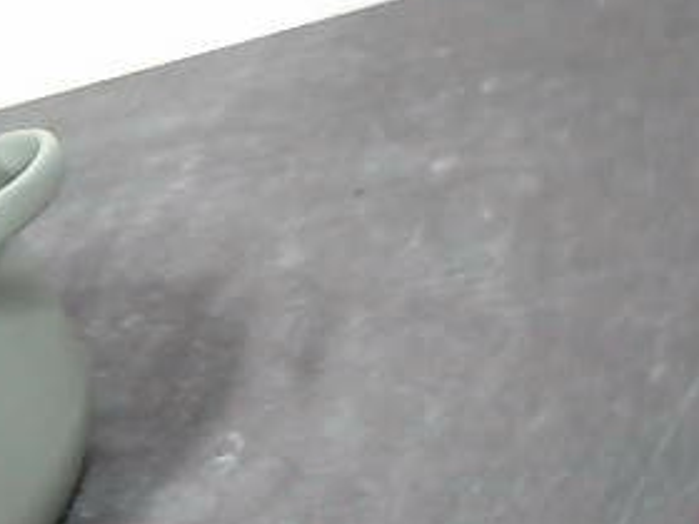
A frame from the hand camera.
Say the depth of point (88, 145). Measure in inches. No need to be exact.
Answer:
28
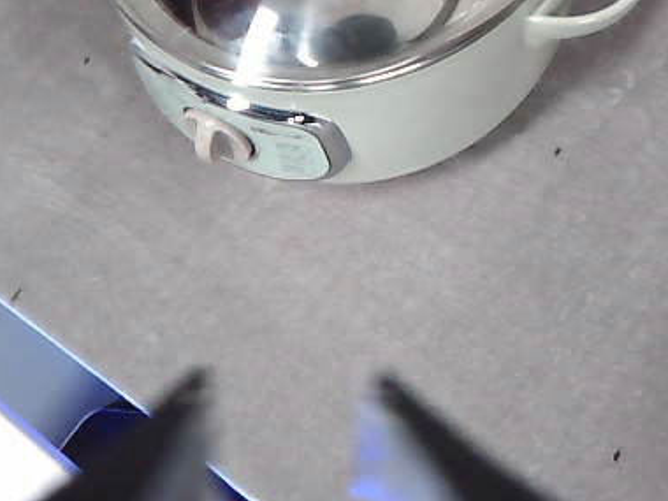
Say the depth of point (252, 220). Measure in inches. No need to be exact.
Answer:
18
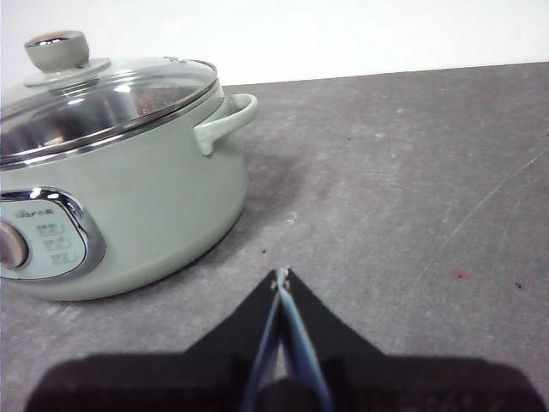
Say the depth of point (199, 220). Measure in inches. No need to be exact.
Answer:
12
